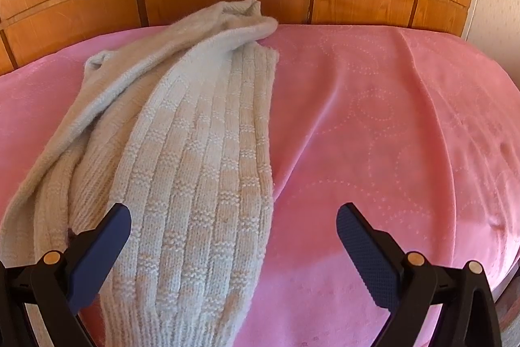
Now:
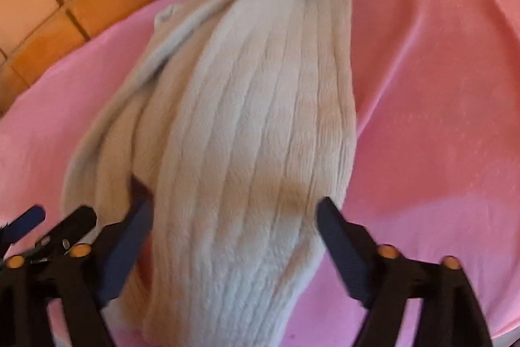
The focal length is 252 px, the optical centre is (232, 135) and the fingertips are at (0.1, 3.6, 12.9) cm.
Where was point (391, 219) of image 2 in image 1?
[306, 270]
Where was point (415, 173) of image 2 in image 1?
[325, 231]
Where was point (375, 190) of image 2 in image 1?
[290, 246]
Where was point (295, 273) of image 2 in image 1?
[230, 317]
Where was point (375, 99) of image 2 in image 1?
[291, 165]
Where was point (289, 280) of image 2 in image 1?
[226, 323]
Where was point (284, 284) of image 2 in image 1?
[222, 327]
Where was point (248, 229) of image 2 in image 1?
[185, 284]
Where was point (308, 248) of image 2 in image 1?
[238, 297]
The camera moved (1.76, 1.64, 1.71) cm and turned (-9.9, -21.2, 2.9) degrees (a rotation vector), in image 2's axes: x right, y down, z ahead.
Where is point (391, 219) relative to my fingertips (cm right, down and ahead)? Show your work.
Same point in image 1: (306, 270)
Lens distortion: too large to triangulate
Depth by eye ~ 13.5 cm
Right of the camera ~ 10.5 cm
Down from the camera ~ 5.6 cm
Offset = (right, down, depth) - fingertips = (10.5, 5.6, 13.5) - (0.1, 3.6, 12.9) = (10.4, 2.0, 0.6) cm
Would closing now pinch that exact spot? no
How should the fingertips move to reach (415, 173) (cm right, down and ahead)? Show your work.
Same point in image 1: (325, 231)
Lens distortion: too large to triangulate
Depth by eye ~ 14.4 cm
Right of the camera ~ 13.1 cm
Down from the camera ~ 2.8 cm
Offset = (right, down, depth) - fingertips = (13.1, 2.8, 14.4) - (0.1, 3.6, 12.9) = (13.0, -0.8, 1.5) cm
Would closing now pinch that exact spot? no
